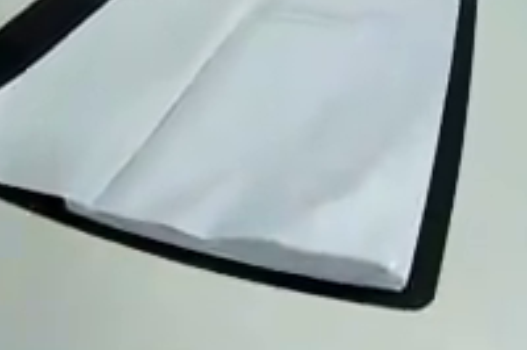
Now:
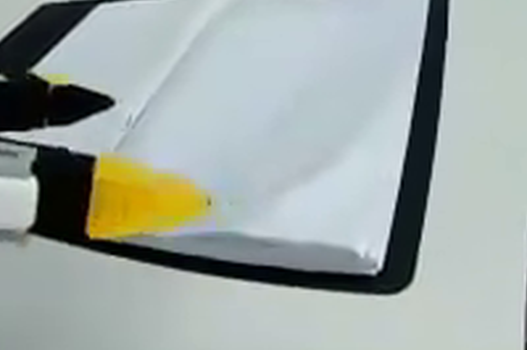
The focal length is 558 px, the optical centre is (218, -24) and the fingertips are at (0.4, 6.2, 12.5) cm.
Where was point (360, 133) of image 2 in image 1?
[388, 154]
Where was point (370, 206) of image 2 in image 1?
[396, 225]
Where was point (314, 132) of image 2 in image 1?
[344, 149]
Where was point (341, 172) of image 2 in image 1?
[369, 190]
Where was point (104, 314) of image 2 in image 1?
[126, 308]
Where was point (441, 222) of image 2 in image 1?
[463, 248]
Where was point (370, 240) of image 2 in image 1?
[396, 258]
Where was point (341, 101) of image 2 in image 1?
[369, 119]
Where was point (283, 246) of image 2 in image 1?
[312, 257]
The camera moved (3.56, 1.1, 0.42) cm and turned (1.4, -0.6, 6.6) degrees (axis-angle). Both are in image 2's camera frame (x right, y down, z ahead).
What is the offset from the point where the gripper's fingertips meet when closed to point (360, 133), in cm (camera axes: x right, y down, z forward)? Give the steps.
In image 1: (388, 154)
Lens distortion: too large to triangulate
Depth: about 29.5 cm
Right of the camera: about 7.9 cm
Down from the camera: about 8.8 cm
From the fingertips = (right, down, depth) - fingertips = (7.9, 8.8, 29.5) - (0.4, 6.2, 12.5) = (7.5, 2.6, 17.0) cm
Would closing now pinch that exact spot? no
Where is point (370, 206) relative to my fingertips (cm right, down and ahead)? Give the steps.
In image 1: (396, 225)
Lens distortion: too large to triangulate
Depth: about 24.5 cm
Right of the camera: about 7.3 cm
Down from the camera: about 11.1 cm
From the fingertips = (right, down, depth) - fingertips = (7.3, 11.1, 24.5) - (0.4, 6.2, 12.5) = (6.9, 4.9, 12.0) cm
Would closing now pinch that exact spot? no
